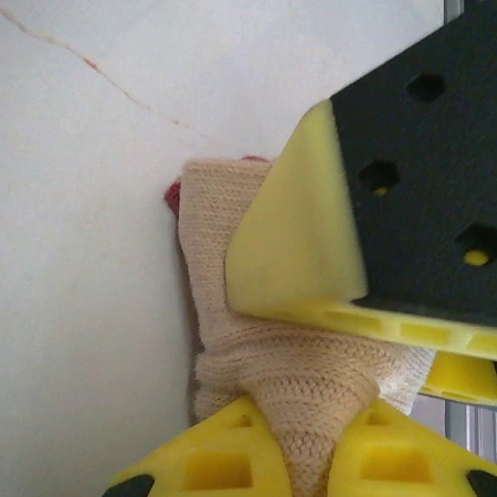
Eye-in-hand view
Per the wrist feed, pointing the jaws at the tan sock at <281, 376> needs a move up.
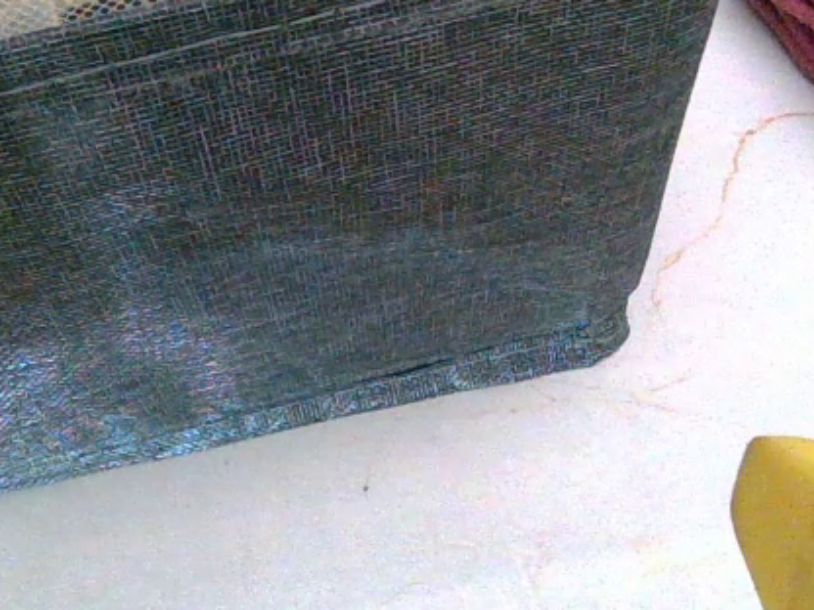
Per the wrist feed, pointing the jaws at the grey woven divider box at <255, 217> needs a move up.
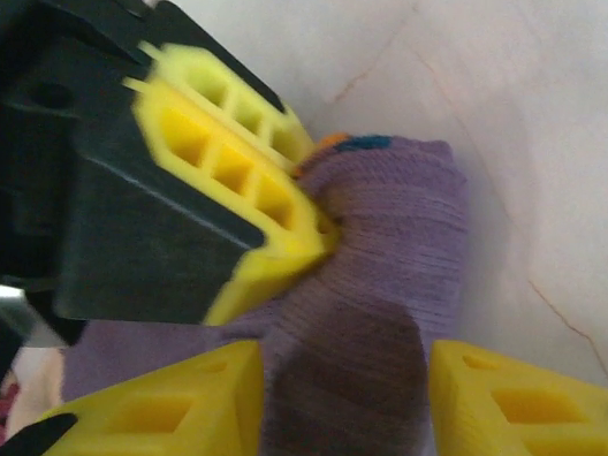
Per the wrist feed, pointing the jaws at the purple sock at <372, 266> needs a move up.
